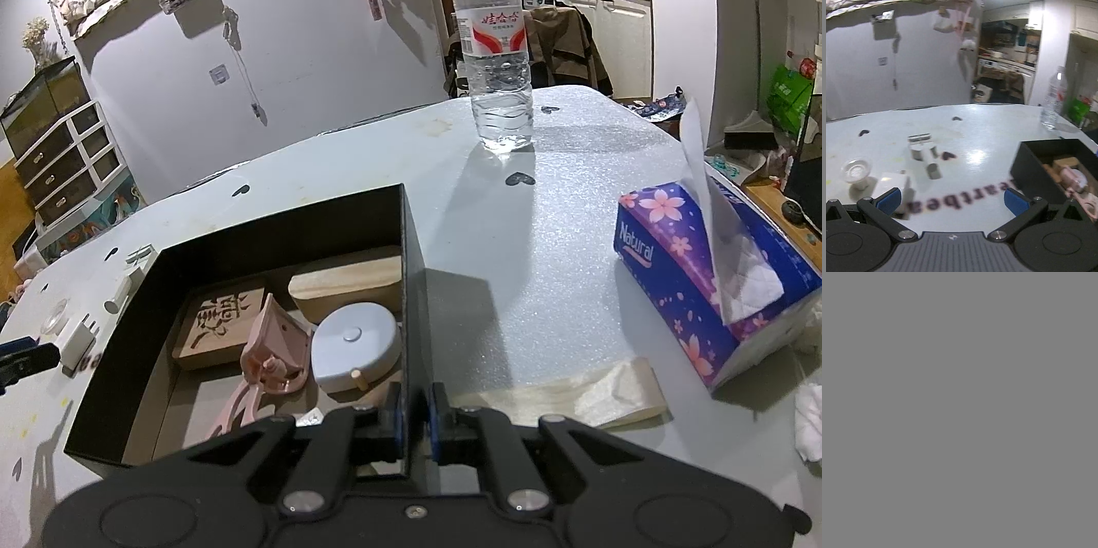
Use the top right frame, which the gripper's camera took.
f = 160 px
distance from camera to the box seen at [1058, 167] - 276 mm
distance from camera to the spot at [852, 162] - 200 mm
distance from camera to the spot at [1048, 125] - 497 mm
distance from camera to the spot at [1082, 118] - 1431 mm
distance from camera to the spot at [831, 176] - 204 mm
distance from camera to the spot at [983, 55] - 2775 mm
